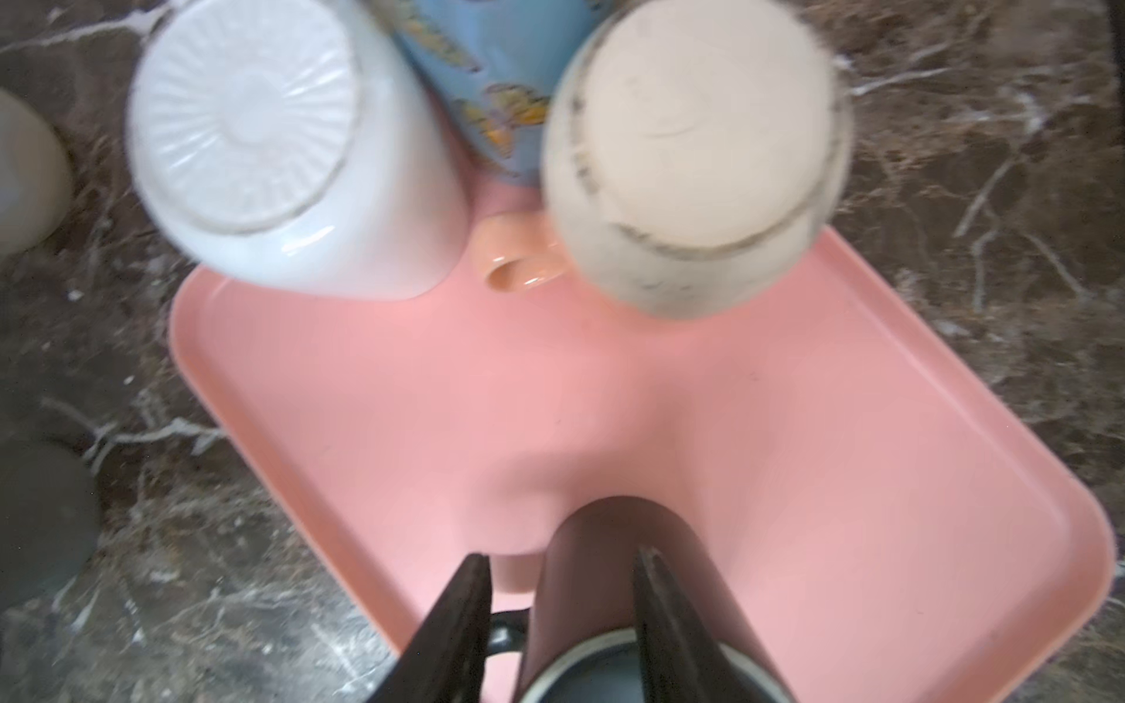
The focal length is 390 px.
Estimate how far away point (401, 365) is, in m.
0.201
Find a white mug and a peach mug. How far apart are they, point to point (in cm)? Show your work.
White mug: pixel (295, 177), depth: about 11.5 cm
Peach mug: pixel (697, 147), depth: about 10.0 cm
Offset in the image plane: about 11.3 cm
Depth offset = 11.5 - 10.0 = 1.5 cm
Total distance = sqrt(offset in the image plane^2 + depth offset^2) = sqrt(11.3^2 + 1.5^2) = 11.4 cm
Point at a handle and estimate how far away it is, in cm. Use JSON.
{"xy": [517, 257], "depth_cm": 14.4}
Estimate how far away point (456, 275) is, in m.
0.201
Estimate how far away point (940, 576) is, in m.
0.175
